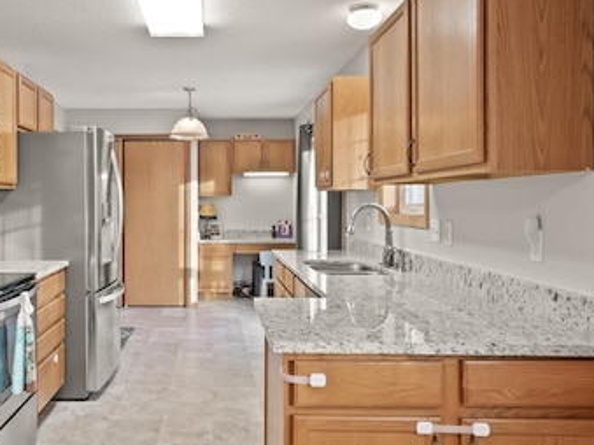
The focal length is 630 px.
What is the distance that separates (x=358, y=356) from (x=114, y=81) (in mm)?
4703

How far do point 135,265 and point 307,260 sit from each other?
3.66 m

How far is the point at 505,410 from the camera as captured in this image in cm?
173

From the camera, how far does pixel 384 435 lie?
1.70 m

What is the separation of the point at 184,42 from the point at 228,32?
407mm

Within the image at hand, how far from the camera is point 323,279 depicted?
320 centimetres

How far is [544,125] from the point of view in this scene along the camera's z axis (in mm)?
1858

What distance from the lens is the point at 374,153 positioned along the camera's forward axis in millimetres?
2972

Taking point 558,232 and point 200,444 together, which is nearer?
point 558,232

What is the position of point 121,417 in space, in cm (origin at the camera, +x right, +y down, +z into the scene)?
(-103, 115, 359)

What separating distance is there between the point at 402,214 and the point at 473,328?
1.87 m

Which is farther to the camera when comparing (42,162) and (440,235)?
(42,162)

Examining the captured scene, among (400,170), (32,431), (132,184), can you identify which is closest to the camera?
(400,170)

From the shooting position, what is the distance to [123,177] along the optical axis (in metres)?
7.32

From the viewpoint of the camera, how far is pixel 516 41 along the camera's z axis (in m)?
1.83

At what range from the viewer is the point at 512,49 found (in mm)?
1834

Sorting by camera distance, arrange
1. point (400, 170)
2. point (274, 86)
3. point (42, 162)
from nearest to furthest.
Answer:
point (400, 170)
point (42, 162)
point (274, 86)

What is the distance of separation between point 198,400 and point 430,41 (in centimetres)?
269

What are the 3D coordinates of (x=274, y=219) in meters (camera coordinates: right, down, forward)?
(-0.33, -0.04, 8.41)

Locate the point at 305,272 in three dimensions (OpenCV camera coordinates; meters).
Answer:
(0.04, 0.28, 3.58)

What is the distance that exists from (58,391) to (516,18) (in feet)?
10.9

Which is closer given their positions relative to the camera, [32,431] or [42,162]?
[32,431]

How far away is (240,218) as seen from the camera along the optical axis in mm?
8381
